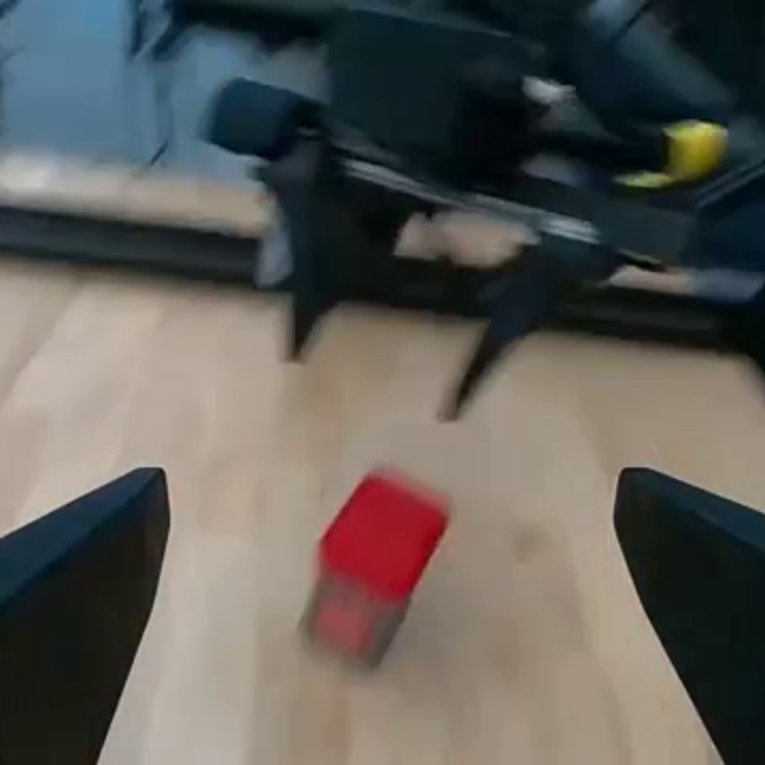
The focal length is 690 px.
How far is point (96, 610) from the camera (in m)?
0.082
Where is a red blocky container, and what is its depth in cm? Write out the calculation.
Position in the image: (379, 542)
Opposite edges: (322, 543), (414, 587)
Apparent size = √((414 − 322)² + (587 − 543)²) = 102 px
Real size ≈ 4.4 cm
Distance = focal length × real size ÷ apparent size = 690 × 4.4 ÷ 102 = 29.8 cm
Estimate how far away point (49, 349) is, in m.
0.486
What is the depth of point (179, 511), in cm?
40.6
